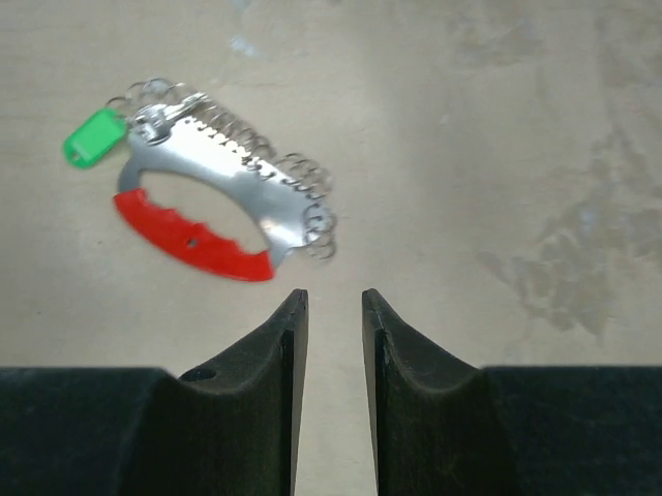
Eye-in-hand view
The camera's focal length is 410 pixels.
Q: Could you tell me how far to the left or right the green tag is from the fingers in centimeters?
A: left by 16.5 cm
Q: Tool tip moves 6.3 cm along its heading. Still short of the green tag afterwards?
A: yep
